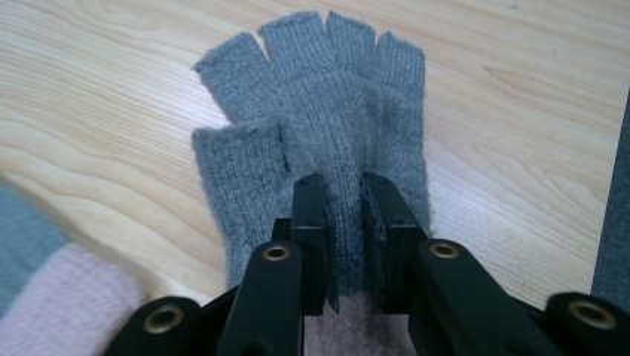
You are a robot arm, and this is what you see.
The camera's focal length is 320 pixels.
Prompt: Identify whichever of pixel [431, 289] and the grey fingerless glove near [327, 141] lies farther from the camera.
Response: grey fingerless glove near [327, 141]

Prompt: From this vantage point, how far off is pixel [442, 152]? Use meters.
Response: 0.181

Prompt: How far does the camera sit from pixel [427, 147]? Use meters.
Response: 0.182

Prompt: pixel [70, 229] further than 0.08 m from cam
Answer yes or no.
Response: yes

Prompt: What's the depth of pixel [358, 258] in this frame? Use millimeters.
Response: 98

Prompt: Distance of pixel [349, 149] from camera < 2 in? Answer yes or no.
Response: no

